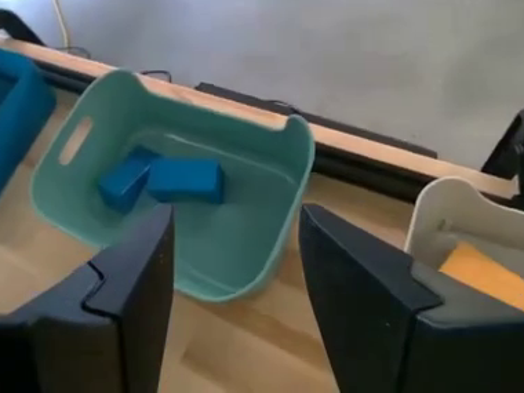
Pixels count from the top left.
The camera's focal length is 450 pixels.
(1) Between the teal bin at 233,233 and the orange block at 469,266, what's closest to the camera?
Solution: orange block
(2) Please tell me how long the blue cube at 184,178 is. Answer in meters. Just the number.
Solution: 0.06
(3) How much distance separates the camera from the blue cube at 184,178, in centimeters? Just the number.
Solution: 38
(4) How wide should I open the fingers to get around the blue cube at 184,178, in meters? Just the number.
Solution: 0.03
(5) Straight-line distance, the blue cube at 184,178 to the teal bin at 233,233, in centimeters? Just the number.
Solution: 6
